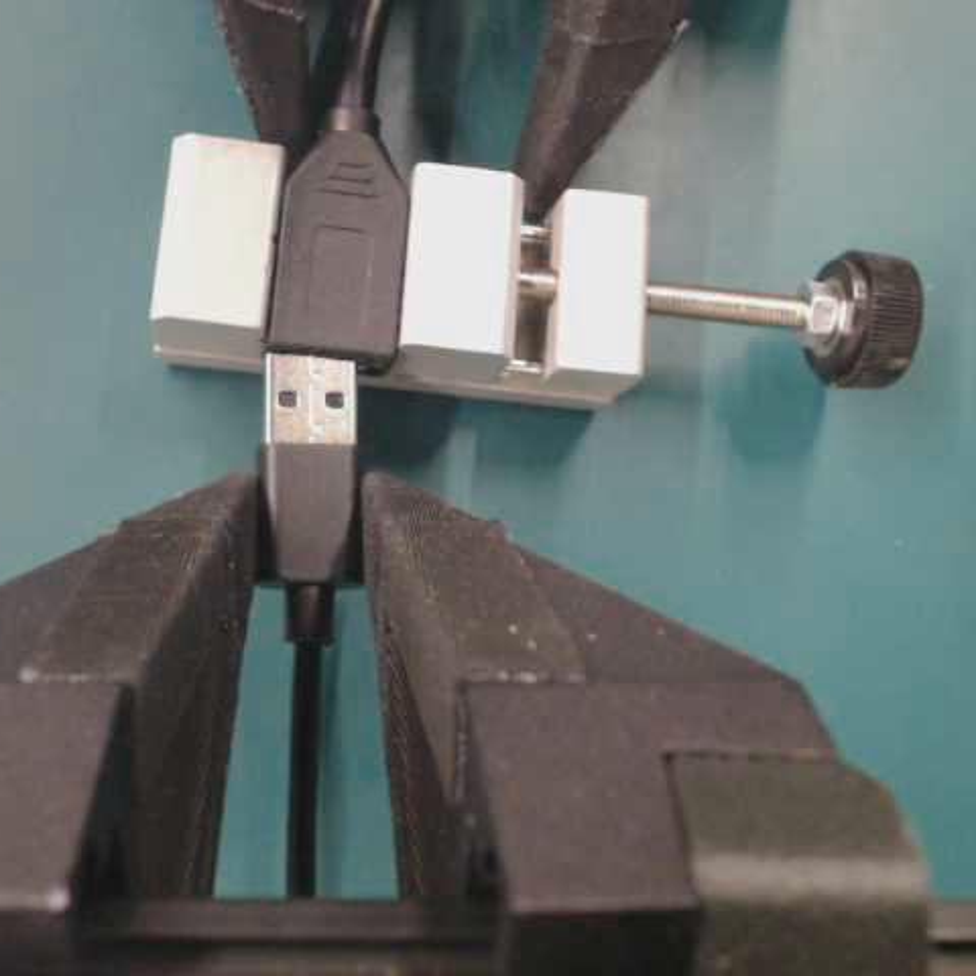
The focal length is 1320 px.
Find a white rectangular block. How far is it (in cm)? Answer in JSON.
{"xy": [594, 356], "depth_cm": 16.6}
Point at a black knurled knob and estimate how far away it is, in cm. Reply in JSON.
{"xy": [869, 354], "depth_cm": 16.7}
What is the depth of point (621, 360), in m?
0.166
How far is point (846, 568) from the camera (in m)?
0.188
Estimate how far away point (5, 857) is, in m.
0.070
